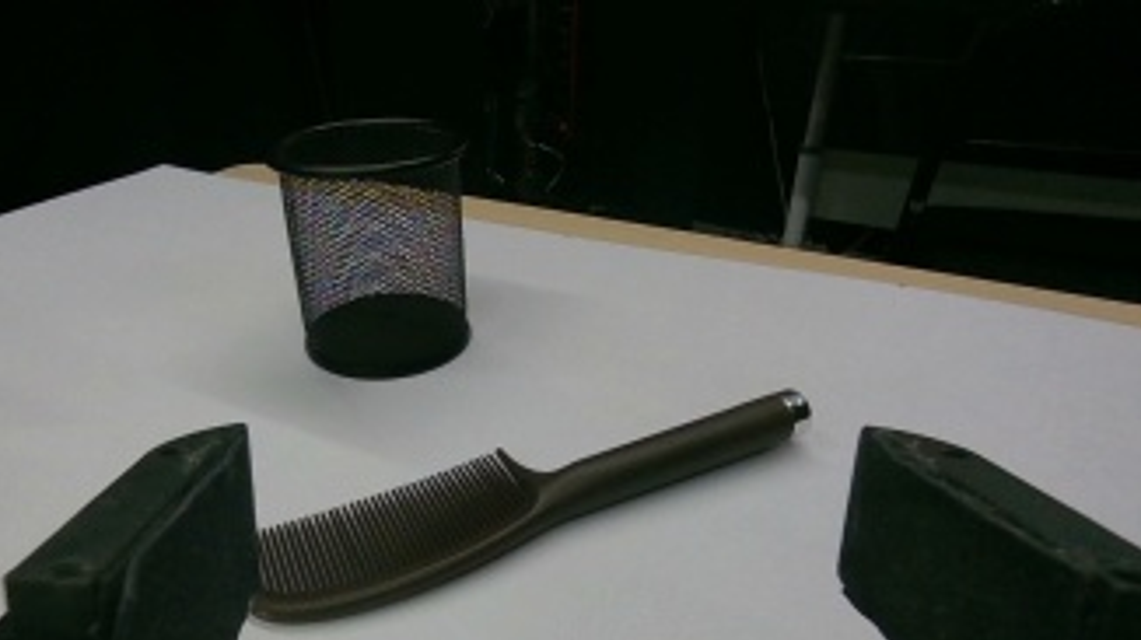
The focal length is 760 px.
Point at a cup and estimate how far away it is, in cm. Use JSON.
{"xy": [365, 169], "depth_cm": 29.8}
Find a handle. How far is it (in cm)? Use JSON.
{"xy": [736, 431], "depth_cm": 28.2}
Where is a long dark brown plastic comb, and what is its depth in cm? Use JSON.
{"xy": [351, 557], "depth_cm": 25.1}
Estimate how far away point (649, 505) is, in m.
0.274
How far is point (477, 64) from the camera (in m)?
1.727
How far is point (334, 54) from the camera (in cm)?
148.4
